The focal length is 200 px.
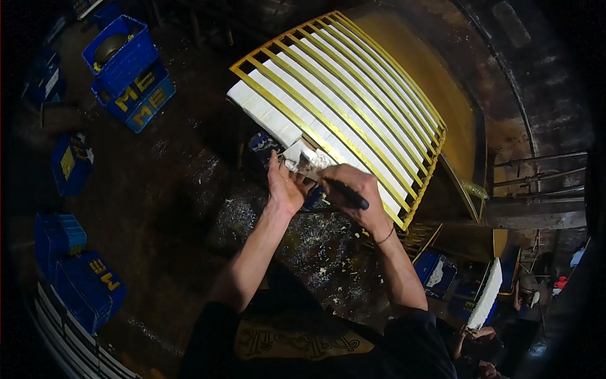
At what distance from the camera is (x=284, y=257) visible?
1.327 m

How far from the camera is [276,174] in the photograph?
378 millimetres

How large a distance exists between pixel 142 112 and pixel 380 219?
1.511 meters

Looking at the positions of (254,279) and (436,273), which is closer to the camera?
(254,279)

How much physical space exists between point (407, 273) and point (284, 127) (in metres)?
0.381

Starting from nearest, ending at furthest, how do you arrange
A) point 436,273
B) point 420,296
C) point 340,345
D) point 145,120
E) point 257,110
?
point 340,345 → point 420,296 → point 257,110 → point 145,120 → point 436,273

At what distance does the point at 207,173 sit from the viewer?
121.7 centimetres

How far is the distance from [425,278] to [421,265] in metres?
0.160

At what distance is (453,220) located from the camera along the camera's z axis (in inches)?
37.09

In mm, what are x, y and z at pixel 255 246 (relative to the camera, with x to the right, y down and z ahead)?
(-86, 99, 339)

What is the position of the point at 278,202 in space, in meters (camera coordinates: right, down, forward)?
(-0.045, 0.022, 0.365)

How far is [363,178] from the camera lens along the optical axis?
28.9cm

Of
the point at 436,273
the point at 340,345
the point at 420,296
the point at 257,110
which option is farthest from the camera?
the point at 436,273

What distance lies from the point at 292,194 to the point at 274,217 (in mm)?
63

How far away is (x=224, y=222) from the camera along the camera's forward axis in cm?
122.6

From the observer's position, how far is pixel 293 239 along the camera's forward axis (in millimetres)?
1382

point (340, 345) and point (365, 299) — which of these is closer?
point (340, 345)

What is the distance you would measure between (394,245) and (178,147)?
1.418 m

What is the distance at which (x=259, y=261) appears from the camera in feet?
1.089

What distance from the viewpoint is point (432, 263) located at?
133.1 centimetres

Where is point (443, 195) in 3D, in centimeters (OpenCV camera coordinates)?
(82.3, 2.2, 91.7)

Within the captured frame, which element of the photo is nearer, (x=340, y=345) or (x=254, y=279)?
(x=340, y=345)

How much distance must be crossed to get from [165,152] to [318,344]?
1.420 m
